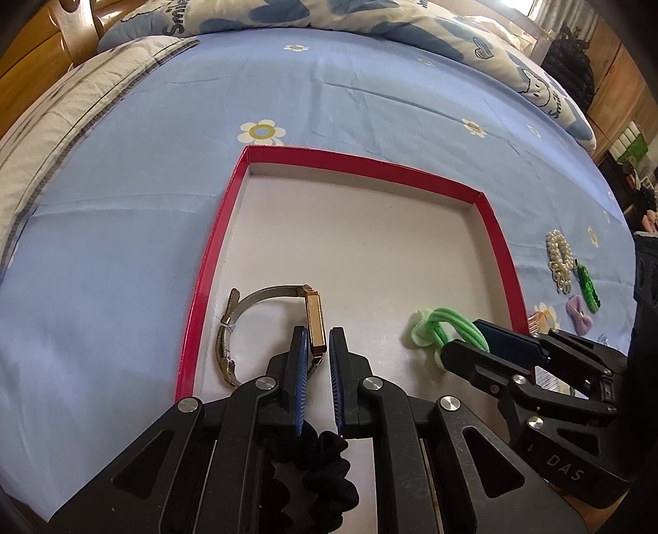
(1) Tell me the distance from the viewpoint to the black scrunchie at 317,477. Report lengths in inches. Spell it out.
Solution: Three inches
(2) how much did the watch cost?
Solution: i can't tell the watch's price from a photo.
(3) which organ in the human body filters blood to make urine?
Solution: the kidneys
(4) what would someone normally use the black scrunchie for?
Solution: tying back hair
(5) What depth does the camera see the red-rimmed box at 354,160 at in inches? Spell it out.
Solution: Seven inches
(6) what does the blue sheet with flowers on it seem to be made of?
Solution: woven fabric, maybe cotton
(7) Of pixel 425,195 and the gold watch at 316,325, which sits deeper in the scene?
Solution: Pixel 425,195
